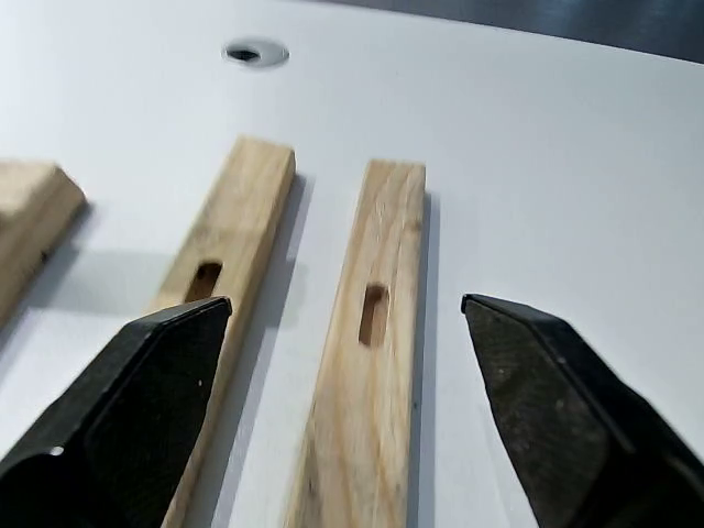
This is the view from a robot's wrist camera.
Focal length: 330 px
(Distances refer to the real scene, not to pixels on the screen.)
Operator: dist the point at (33, 254) to the point at (308, 278)? Answer in a sentence.
Robot: Measured point to point, the point at (33, 254) and the point at (308, 278) are 12.8cm apart.
Operator: Which one is less deep in the scene, the point at (277, 507) or the point at (33, 254)? Answer in a sentence.
Robot: In this photo, of the point at (277, 507) and the point at (33, 254), the one closer to the camera is the point at (277, 507).
Operator: What distance separates the point at (288, 326) from the point at (264, 386)? Answer in a sentence.
Robot: The 3D distance between the point at (288, 326) and the point at (264, 386) comes to 2.9cm.
Operator: What's the depth of the point at (380, 224) in this frame? Answer in a sentence.
Robot: From the lens, the point at (380, 224) is about 16.7cm away.
Operator: For this image, determine the depth of the point at (308, 278). Answer in a sentence.
Robot: Relative to the camera, the point at (308, 278) sits at a depth of 17.1cm.
Operator: Determine whether the point at (278, 419) is located at a distance greater than 8.3cm from the camera. Yes or no?
Robot: Yes
